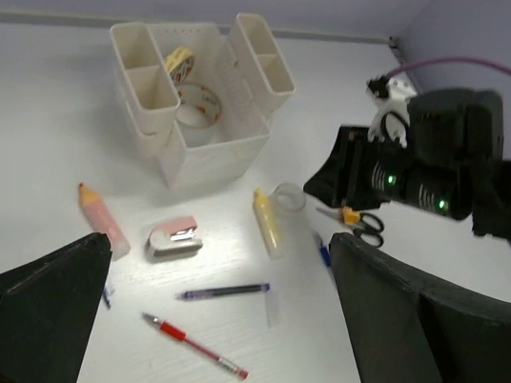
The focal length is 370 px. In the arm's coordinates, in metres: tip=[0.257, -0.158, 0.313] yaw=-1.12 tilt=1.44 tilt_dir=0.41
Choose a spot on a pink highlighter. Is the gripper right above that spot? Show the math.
Pink highlighter: pixel (95, 211)
Going straight down, the gripper lands at: (137, 352)
Error right in the image ≈ -0.068 m
Error up in the image ≈ 0.151 m
Image right, in the arm's axes = (cos(yaw), sin(yaw)) = (cos(-1.12), sin(-1.12)) = (0.436, -0.900)
Image up, in the arm's axes = (-sin(yaw), cos(yaw)) = (0.900, 0.436)
Move = error right · image right + error up · image up = -0.068 · (0.436, -0.900) + 0.151 · (0.900, 0.436) = (0.106, 0.127) m
New position = tip + move = (0.257, -0.158) + (0.106, 0.127) = (0.363, -0.031) m
Distance to move = √(0.106² + 0.127²) = 0.165 m
Lined up (within 0.02 m)? 0.165 ≥ 0.02, so no
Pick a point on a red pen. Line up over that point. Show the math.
Red pen: pixel (155, 321)
Going straight down, the gripper lands at: (137, 352)
Error right in the image ≈ 0.016 m
Error up in the image ≈ 0.032 m
Image right, in the arm's axes = (cos(yaw), sin(yaw)) = (cos(-1.12), sin(-1.12)) = (0.436, -0.900)
Image up, in the arm's axes = (-sin(yaw), cos(yaw)) = (0.900, 0.436)
Move = error right · image right + error up · image up = 0.016 · (0.436, -0.900) + 0.032 · (0.900, 0.436) = (0.036, 0.000) m
New position = tip + move = (0.257, -0.158) + (0.036, 0.000) = (0.293, -0.158) m
Distance to move = √(0.036² + 0.000²) = 0.036 m
Lined up before moving (within 0.02 m)? 0.036 ≥ 0.02, so no
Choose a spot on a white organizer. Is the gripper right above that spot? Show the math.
White organizer: pixel (242, 67)
Going straight down, the gripper lands at: (137, 352)
Error right in the image ≈ 0.079 m
Error up in the image ≈ 0.338 m
Image right, in the arm's axes = (cos(yaw), sin(yaw)) = (cos(-1.12), sin(-1.12)) = (0.436, -0.900)
Image up, in the arm's axes = (-sin(yaw), cos(yaw)) = (0.900, 0.436)
Move = error right · image right + error up · image up = 0.079 · (0.436, -0.900) + 0.338 · (0.900, 0.436) = (0.339, 0.076) m
New position = tip + move = (0.257, -0.158) + (0.339, 0.076) = (0.596, -0.082) m
Distance to move = √(0.339² + 0.076²) = 0.347 m
Lined up (within 0.02 m)? 0.347 ≥ 0.02, so no
